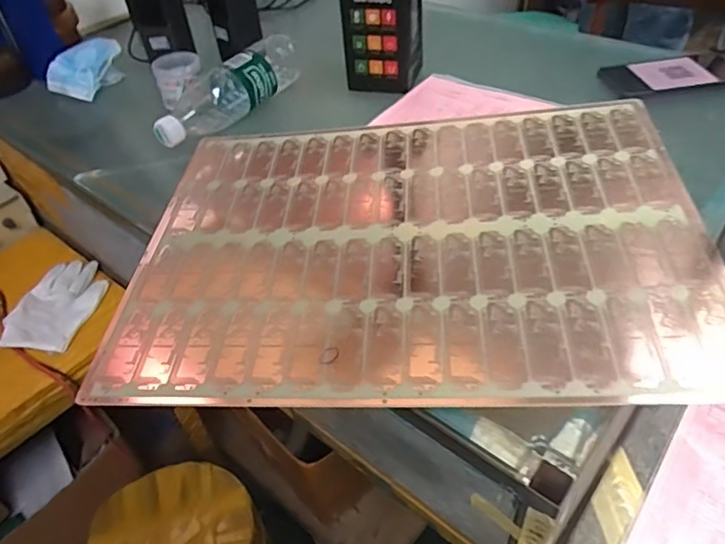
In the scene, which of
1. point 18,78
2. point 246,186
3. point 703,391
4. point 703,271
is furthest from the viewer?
point 18,78

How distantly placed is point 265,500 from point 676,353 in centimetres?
87.5

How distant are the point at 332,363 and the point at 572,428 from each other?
0.18 meters

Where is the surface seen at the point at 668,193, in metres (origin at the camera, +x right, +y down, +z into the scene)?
(0.274, -0.070, 0.503)

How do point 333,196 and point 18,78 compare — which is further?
point 18,78

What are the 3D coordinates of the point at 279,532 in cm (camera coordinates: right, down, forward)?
(-15.3, 47.9, 103.5)

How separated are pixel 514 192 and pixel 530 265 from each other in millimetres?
96

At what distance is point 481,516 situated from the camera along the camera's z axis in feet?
1.43

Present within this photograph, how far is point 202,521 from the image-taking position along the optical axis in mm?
761

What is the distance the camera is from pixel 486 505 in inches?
16.69

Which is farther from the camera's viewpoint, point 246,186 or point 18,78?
point 18,78

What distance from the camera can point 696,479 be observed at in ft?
1.92

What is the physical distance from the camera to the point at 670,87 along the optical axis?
0.67 meters

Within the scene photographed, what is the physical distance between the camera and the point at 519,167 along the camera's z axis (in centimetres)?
55.8

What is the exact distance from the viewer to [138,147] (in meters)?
0.91

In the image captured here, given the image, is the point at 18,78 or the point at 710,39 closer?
the point at 18,78

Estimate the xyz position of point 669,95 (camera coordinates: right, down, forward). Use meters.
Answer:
(0.360, -0.206, 0.659)

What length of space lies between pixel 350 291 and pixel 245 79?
355 millimetres

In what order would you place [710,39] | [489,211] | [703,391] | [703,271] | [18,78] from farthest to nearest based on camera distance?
[710,39], [18,78], [489,211], [703,271], [703,391]

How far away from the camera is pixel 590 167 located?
543 mm

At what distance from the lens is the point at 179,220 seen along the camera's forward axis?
1.865 ft

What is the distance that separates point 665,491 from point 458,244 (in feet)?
1.14

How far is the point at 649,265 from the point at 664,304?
0.132 feet
